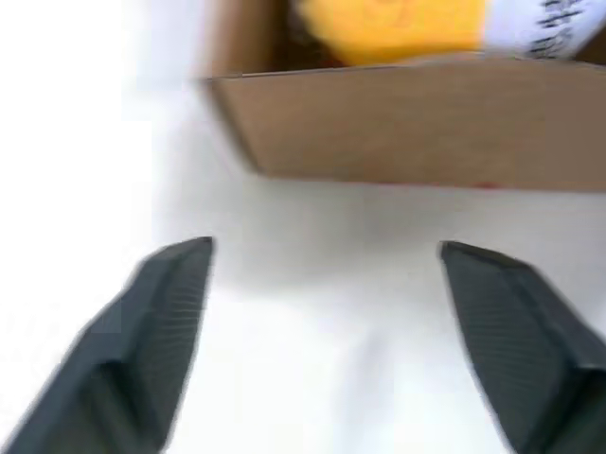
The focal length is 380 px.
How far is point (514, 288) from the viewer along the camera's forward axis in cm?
6.9

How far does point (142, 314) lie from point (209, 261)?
0.119 ft

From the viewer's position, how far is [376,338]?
0.438 ft

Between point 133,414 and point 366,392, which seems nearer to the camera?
point 133,414

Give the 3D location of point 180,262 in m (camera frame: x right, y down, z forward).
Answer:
(-0.025, 0.007, 0.076)

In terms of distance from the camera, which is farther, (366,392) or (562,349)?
(366,392)

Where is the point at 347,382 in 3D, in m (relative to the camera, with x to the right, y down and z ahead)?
(0.016, 0.055, 0.132)

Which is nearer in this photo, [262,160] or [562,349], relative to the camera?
[562,349]

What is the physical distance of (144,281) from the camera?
69mm

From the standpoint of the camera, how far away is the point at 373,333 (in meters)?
0.134

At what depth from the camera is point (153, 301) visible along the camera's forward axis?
6.4 cm

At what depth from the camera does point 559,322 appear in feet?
0.202

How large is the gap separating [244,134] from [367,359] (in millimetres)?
92

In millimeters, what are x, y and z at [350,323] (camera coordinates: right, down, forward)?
(17, 35, 137)

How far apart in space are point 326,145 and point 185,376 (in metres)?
0.088

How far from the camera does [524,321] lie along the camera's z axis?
6.5cm

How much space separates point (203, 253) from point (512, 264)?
69 mm

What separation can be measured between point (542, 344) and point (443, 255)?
0.040 metres

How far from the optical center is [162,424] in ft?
0.221

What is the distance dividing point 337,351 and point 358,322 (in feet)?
0.043

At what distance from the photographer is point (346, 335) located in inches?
5.36
